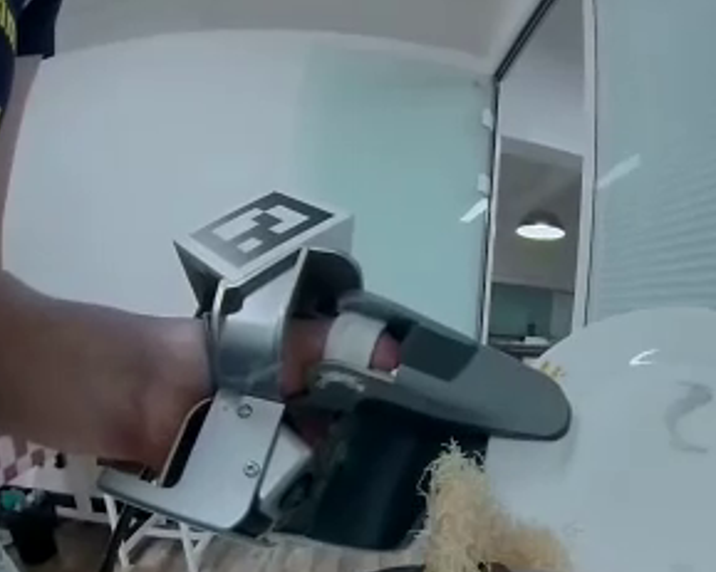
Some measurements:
**Would you say the spot at (405, 164) lies more than 280 cm from where the camera is?**
No

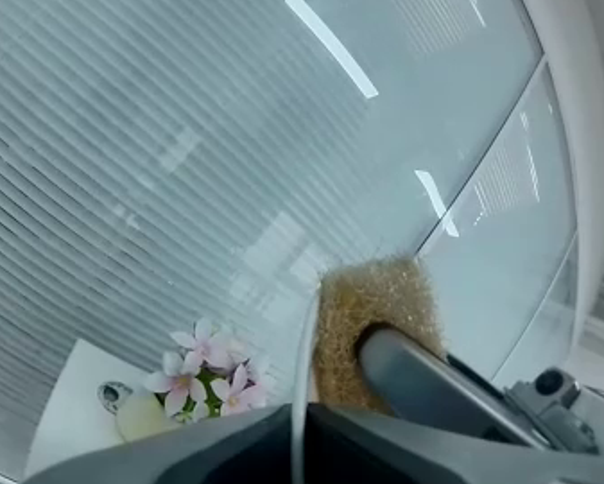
**Would you say the spot at (189, 174) lies more than 30 cm from where the camera is?**
Yes

